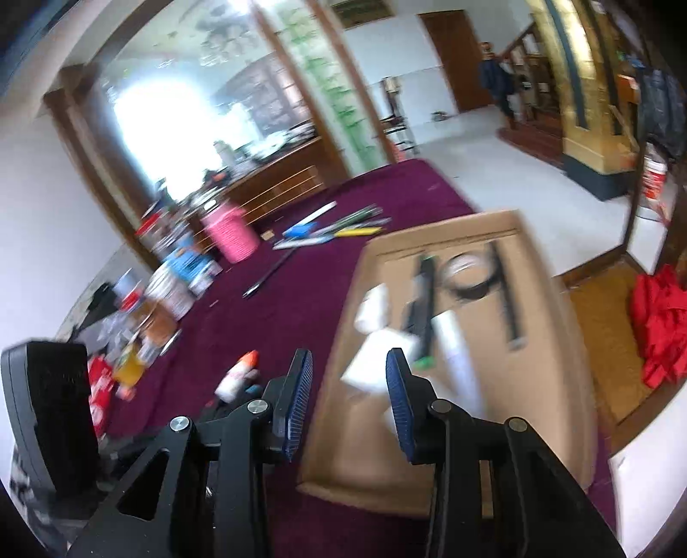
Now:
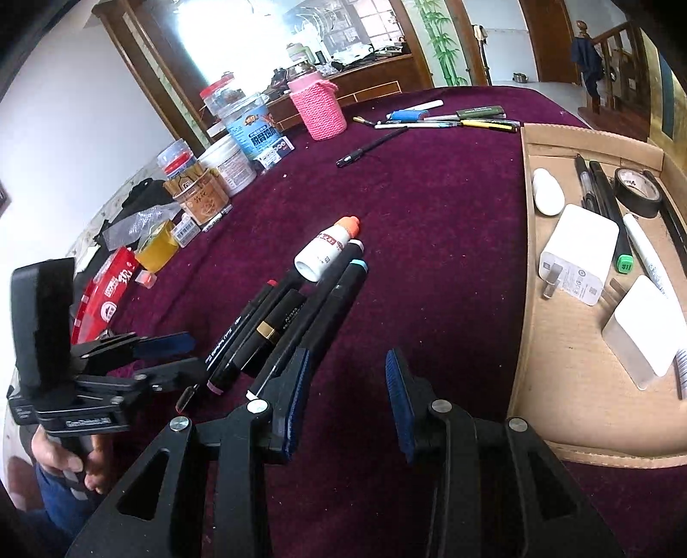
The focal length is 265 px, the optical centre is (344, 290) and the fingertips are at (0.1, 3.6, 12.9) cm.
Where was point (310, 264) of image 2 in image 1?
[226, 394]
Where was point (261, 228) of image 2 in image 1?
[200, 356]
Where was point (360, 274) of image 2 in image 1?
[256, 395]
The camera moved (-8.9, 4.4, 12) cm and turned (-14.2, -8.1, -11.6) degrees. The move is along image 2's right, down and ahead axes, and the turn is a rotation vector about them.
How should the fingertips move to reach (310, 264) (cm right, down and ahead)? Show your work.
In image 1: (226, 394)
Lens distortion: too large to triangulate
Depth ≈ 20.1 cm
Right of the camera = (x − centre x) × depth ÷ focal length = (310 − 344) × 20.1 ÷ 265 = -2.6 cm
Down from the camera = (y − centre y) × depth ÷ focal length = (264 − 290) × 20.1 ÷ 265 = -2.0 cm
Offset = (right, down, depth) − fingertips = (-2.6, -2.0, 20.1) − (0.1, 3.6, 12.9) = (-2.7, -5.6, 7.2) cm
Between the fingers? no
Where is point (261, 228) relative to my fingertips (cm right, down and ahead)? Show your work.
In image 1: (200, 356)
Lens distortion: too large to triangulate
Depth ≈ 32.4 cm
Right of the camera ≈ -10.8 cm
Down from the camera ≈ -8.0 cm
Offset = (right, down, depth) − fingertips = (-10.8, -8.0, 32.4) − (0.1, 3.6, 12.9) = (-10.9, -11.6, 19.5) cm
Between the fingers? no
